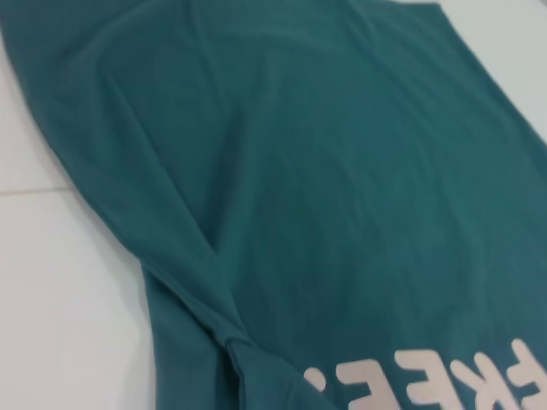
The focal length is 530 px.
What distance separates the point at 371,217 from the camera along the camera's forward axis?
1.277 feet

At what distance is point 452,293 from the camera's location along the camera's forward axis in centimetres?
36.2

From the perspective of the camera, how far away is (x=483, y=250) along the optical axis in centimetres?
40.3

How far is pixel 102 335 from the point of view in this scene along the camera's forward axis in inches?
10.70

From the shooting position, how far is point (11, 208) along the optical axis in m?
0.304

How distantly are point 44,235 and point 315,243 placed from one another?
0.548 feet

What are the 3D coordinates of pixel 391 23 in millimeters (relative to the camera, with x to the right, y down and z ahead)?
(135, -208, 612)

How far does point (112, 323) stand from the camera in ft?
0.909

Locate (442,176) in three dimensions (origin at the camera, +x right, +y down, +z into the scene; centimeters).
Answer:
(14.3, -2.4, 45.0)

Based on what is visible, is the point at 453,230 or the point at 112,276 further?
the point at 453,230

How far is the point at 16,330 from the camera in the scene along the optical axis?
10.25 inches

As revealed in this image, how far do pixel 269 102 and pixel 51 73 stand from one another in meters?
0.168

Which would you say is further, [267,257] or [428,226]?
[428,226]

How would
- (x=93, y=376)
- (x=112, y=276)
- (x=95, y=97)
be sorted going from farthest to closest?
(x=95, y=97)
(x=112, y=276)
(x=93, y=376)

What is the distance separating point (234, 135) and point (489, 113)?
0.948 ft

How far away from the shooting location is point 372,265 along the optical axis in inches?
14.08

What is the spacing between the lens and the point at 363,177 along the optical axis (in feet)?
1.370

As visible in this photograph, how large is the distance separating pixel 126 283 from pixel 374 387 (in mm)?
150

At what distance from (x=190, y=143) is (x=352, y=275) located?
5.84 inches

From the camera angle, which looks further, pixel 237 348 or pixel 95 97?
pixel 95 97

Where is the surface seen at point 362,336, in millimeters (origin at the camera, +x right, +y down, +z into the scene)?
(53, 79, 317)

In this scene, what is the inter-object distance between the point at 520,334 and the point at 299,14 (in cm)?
37.7

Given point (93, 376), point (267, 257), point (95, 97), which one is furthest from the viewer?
point (95, 97)
